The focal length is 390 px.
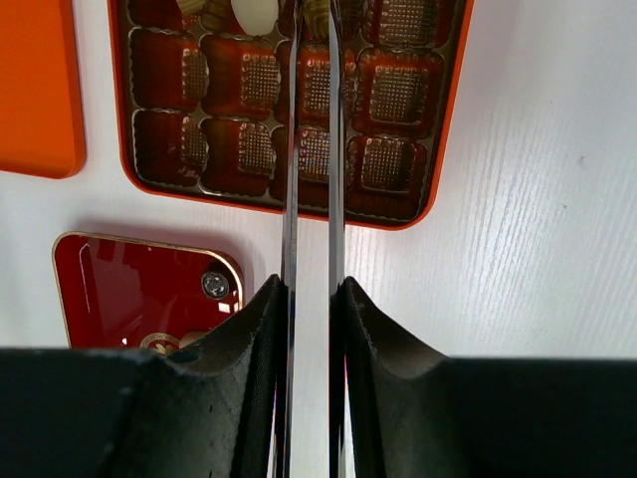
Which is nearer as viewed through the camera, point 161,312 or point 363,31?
point 363,31

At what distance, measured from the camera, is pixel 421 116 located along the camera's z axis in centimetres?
23.2

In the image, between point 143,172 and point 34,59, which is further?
point 34,59

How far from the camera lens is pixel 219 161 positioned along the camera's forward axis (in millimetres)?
232

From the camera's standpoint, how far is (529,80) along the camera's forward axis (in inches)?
8.64

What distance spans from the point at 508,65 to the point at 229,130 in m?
0.16

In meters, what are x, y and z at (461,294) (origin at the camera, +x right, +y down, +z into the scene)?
(0.098, 0.038, 0.268)

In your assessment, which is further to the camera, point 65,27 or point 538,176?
point 65,27

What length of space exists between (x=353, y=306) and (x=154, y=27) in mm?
198

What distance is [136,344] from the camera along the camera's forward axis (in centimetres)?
34.5

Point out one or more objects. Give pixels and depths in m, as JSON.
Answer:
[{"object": "orange compartment box", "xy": [445, 119], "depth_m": 0.184}]

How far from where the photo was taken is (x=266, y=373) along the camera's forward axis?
0.09m

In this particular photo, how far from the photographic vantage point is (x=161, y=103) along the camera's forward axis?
0.23 metres

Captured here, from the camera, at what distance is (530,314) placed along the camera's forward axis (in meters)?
0.26

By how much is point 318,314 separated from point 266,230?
0.07m

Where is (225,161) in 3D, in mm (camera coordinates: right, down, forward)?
(-56, -46, 232)

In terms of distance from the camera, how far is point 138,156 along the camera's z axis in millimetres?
231

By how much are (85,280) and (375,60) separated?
11.56 inches
